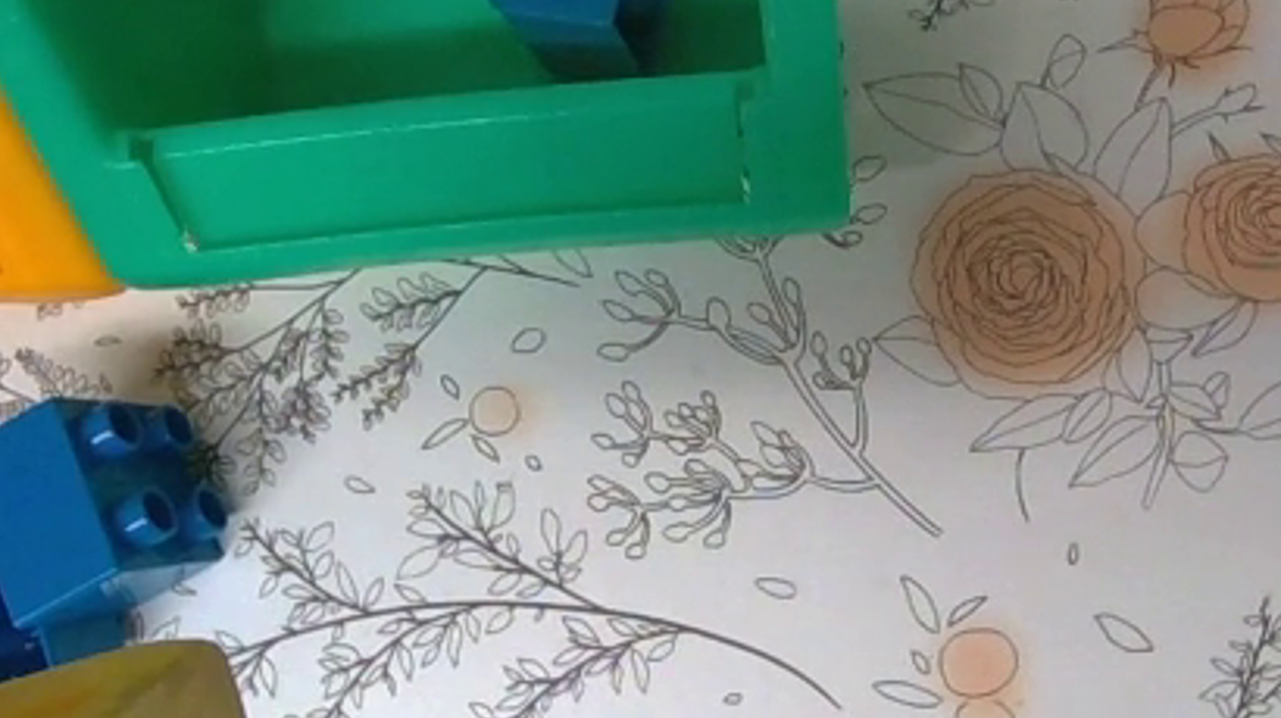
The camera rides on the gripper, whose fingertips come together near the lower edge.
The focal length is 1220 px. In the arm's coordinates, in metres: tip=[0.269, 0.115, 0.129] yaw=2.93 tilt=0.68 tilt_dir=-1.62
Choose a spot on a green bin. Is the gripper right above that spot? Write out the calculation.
Green bin: pixel (470, 182)
Spot straight below the gripper: (858, 596)
Offset right in the image ~ -0.054 m
Offset up in the image ~ 0.064 m
Image right, in the arm's axes = (cos(yaw), sin(yaw)) = (cos(2.93), sin(2.93)) = (-0.978, 0.210)
Image up, in the arm's axes = (-sin(yaw), cos(yaw)) = (-0.210, -0.978)
Move = offset right * image right + offset up * image up = -0.054 * (-0.978, 0.210) + 0.064 * (-0.210, -0.978) = (0.039, -0.074) m
New position = tip + move = (0.269, 0.115) + (0.039, -0.074) = (0.308, 0.041) m
Length of the move = sqrt(0.039**2 + (-0.074)**2) = 0.084 m
Lined up (within 0.02 m)? 0.084 >= 0.02, so no
